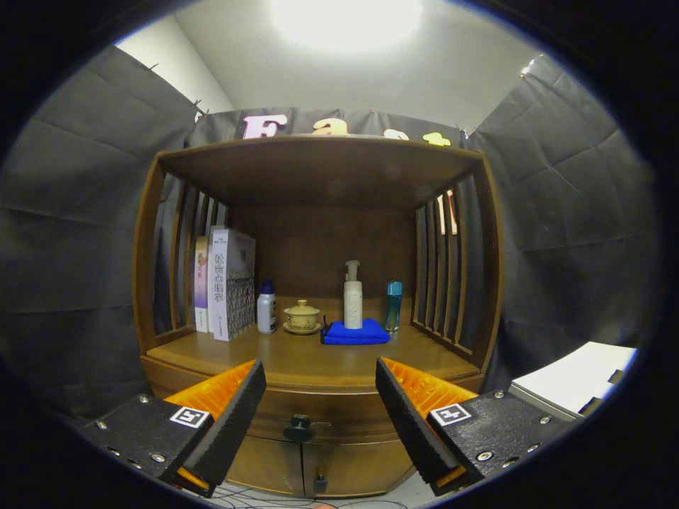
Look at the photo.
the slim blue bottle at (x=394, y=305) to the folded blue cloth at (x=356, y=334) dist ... 12 centimetres
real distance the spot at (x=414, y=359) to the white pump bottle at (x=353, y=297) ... 22 centimetres
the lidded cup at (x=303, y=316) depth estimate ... 46 centimetres
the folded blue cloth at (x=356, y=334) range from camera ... 44 centimetres
